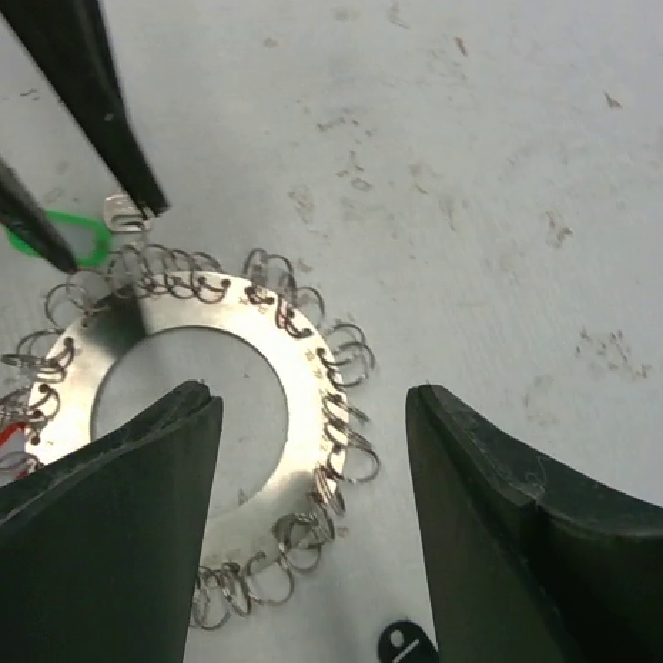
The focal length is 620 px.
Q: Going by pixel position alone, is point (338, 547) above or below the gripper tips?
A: Below
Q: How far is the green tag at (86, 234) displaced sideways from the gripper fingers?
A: Left by 11.1 cm
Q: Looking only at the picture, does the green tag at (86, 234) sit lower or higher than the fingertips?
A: Higher
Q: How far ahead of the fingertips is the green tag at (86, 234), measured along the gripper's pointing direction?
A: 14.1 cm
